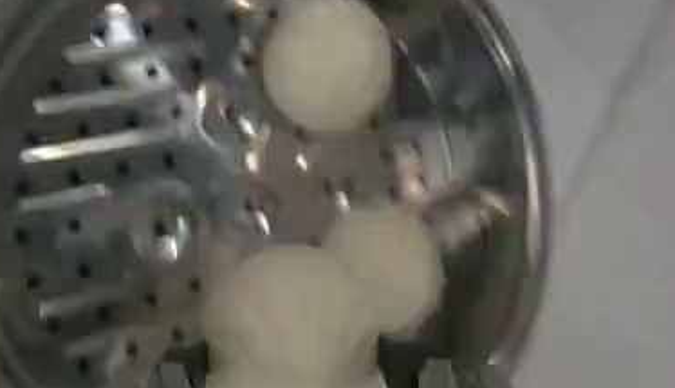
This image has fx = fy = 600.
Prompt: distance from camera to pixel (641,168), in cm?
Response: 59.9 cm.

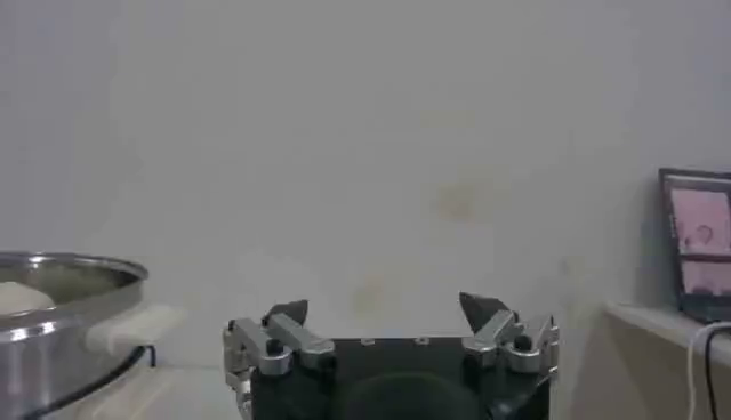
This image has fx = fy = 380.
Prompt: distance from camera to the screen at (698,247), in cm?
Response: 63.3 cm.

